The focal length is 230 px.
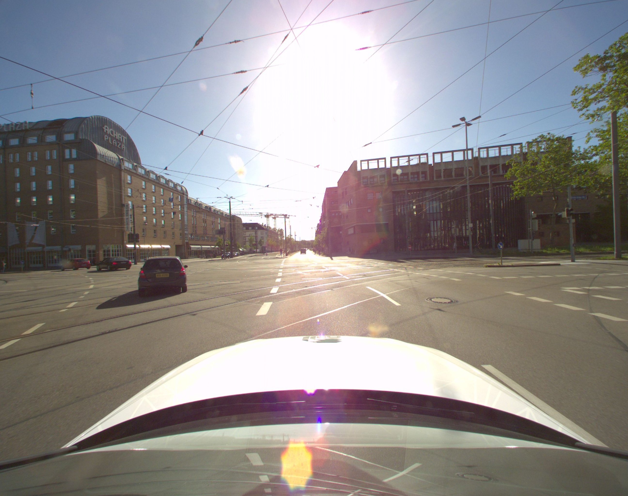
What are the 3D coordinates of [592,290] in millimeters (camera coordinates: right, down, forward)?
(8143, 1272, 6966)

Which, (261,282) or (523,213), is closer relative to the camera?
(261,282)

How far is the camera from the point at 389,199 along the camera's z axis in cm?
4955

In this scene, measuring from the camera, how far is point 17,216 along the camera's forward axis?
4451cm

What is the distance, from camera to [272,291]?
9004 millimetres

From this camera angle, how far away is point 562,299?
6.04 meters

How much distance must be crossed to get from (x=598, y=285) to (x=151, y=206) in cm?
7133

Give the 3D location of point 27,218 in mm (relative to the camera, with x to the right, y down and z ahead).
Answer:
(-54580, -5183, 44073)

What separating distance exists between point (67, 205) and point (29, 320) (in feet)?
178

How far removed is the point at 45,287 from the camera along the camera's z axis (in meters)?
13.2

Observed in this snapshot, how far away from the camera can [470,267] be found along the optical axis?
14380 millimetres

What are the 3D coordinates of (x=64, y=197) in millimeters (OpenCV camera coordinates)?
(-47025, -9058, 43533)

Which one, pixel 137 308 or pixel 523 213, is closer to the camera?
pixel 137 308

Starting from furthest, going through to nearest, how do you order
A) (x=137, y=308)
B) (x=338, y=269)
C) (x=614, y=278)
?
(x=338, y=269) → (x=614, y=278) → (x=137, y=308)

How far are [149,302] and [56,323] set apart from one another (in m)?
2.22

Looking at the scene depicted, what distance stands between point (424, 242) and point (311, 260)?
27297 millimetres

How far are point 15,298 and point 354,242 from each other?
4860 centimetres

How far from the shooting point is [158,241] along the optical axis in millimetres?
59302

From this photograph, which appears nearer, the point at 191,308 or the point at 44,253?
the point at 191,308

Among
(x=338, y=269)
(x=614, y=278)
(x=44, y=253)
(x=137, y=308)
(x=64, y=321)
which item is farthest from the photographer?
(x=44, y=253)

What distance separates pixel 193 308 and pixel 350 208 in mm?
51610

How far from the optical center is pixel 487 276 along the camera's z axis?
10.1 meters

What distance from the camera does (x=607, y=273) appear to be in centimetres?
993
